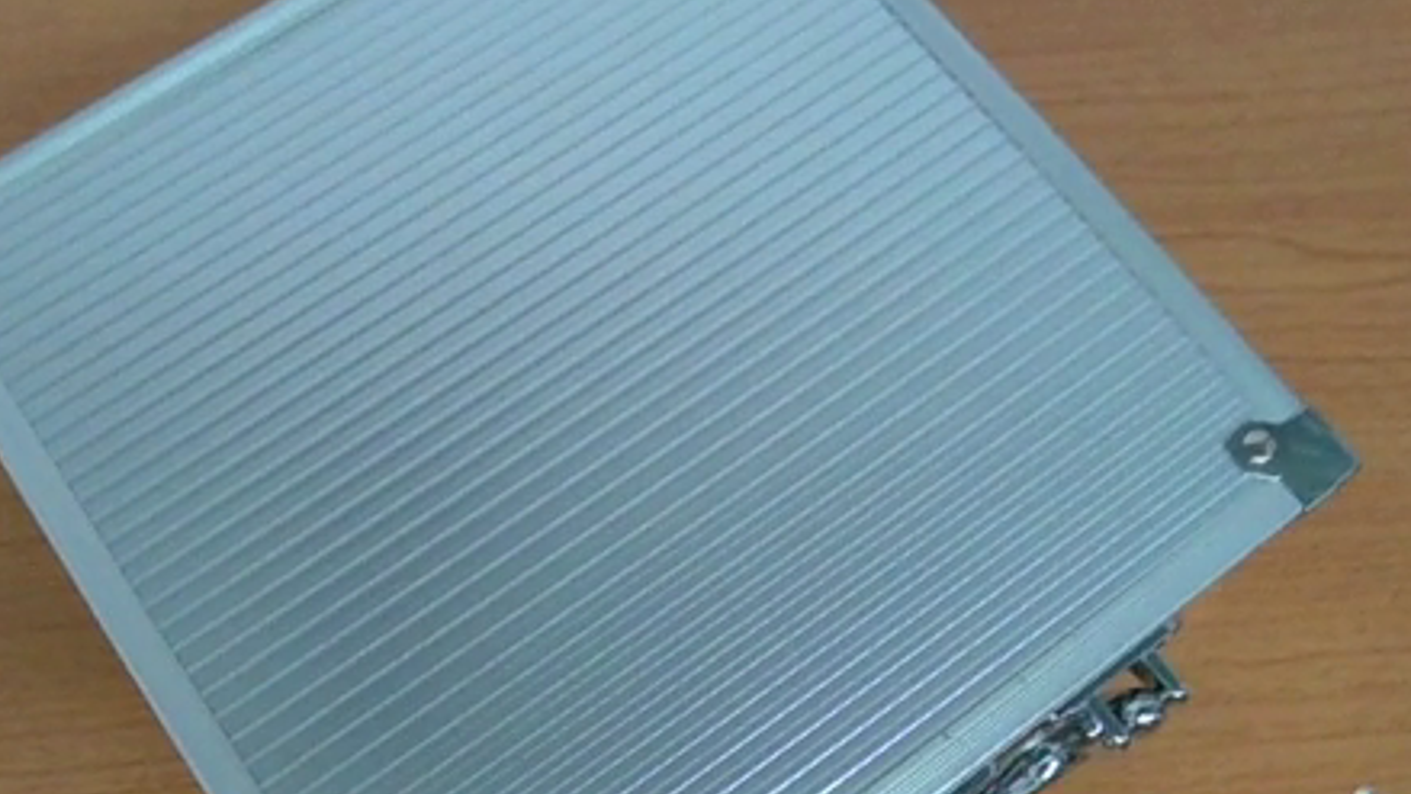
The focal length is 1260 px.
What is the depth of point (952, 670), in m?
0.214
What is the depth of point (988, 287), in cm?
22.8
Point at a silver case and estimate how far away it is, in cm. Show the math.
Position in the image: (615, 438)
Edges: (168, 725), (1076, 158)
Size in the image = √((1076 − 168)² + (725 − 158)²) = 1070 px
Real size ≈ 19.7 cm
Depth = focal length × real size ÷ size in the image = 1260 × 19.7 ÷ 1070 = 23.2 cm
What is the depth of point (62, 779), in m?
0.280
